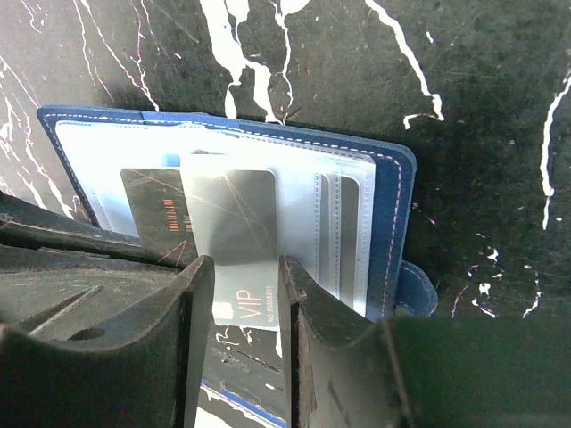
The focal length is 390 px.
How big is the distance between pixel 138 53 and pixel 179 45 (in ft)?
0.071

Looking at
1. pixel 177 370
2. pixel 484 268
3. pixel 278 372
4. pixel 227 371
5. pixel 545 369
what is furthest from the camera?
pixel 227 371

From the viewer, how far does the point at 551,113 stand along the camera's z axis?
0.088m

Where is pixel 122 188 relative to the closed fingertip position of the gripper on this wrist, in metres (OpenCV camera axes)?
(-0.054, -0.030, 0.014)

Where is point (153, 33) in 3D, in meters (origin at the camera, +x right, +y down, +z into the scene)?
(-0.045, -0.062, 0.130)

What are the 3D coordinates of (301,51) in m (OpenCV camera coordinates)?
(0.004, -0.045, 0.108)

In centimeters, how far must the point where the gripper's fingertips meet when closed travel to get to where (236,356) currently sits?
12.0

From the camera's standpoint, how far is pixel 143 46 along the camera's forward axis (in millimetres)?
135

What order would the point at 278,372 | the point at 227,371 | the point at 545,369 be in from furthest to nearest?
the point at 227,371 → the point at 278,372 → the point at 545,369

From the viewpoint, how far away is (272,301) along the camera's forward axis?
0.169m

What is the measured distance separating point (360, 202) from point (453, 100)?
0.040 metres

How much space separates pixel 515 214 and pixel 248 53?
0.286 ft

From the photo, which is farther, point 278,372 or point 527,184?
point 278,372

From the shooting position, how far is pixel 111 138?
15.0 centimetres

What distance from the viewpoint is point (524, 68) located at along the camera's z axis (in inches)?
3.37

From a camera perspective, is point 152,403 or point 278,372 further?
point 278,372

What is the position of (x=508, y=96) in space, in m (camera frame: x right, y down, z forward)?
(0.050, -0.026, 0.090)

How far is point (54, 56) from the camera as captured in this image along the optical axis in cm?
16.3

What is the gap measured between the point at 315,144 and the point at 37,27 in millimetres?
134

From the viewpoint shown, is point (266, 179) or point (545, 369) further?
point (266, 179)

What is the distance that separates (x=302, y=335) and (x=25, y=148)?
229 mm

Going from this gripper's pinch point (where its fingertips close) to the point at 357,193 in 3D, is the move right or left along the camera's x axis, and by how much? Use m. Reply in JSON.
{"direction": "right", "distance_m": 0.038}

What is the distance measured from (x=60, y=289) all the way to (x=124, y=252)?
27 mm

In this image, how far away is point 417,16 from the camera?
90mm

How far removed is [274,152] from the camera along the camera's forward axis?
0.125m

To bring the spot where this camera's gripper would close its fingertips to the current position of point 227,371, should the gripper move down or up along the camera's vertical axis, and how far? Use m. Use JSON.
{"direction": "down", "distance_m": 0.091}

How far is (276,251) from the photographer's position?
0.149 m
